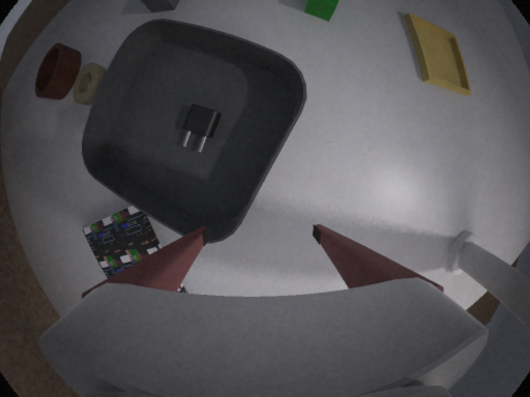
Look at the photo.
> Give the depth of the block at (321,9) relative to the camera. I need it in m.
I'd say 0.146 metres.
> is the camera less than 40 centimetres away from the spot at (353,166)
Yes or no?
yes
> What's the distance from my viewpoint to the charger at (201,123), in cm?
It's roughly 17.8 centimetres from the lens.
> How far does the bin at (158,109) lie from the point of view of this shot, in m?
Its depth is about 0.191 metres.
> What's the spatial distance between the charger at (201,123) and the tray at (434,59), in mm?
About 350 millimetres.
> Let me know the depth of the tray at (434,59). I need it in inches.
I'd say 6.5 inches.
